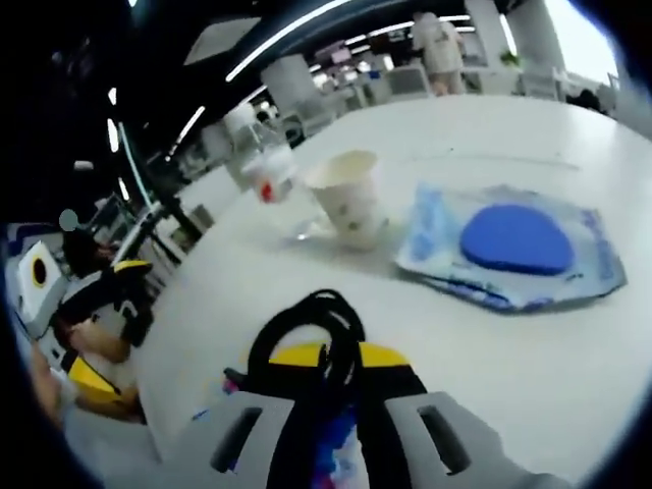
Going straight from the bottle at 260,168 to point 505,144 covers 0.38 meters.
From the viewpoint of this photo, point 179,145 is 3.73 meters away.
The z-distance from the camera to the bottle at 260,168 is 0.20 meters.
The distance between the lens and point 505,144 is 0.25 meters.
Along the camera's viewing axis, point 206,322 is 0.24 meters out.
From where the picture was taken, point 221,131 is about 4.05 meters away.
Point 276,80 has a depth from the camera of 3.88 meters.
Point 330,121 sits 2.45 meters from the camera.
